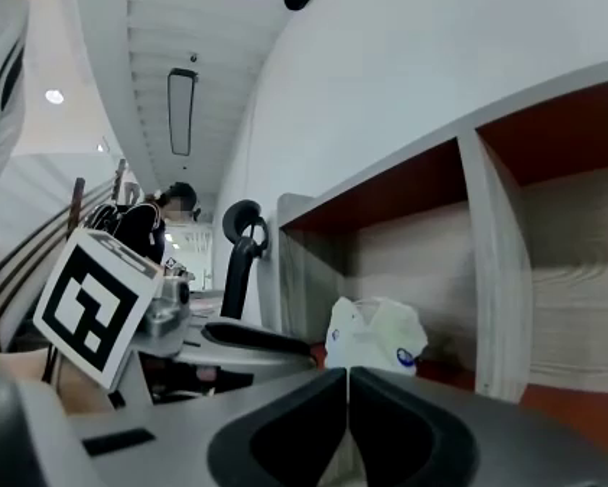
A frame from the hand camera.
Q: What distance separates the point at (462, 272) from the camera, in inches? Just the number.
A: 8.0
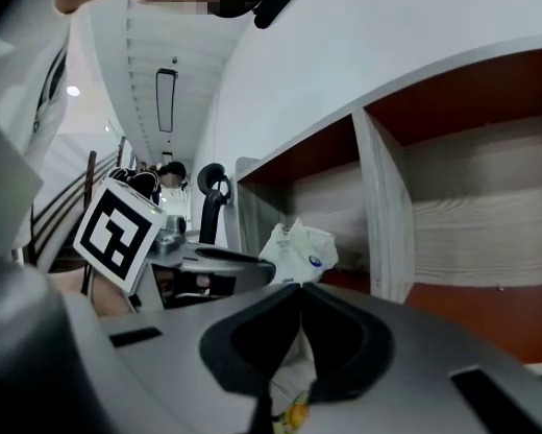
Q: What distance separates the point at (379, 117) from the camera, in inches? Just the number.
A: 4.2
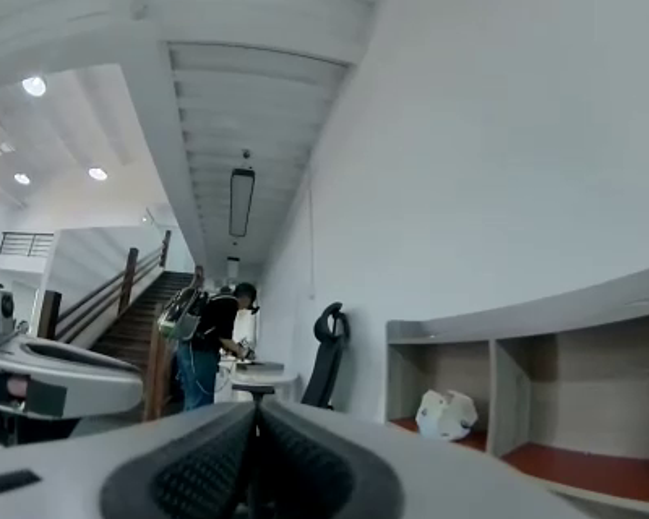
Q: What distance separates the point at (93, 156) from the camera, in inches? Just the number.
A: 111.5
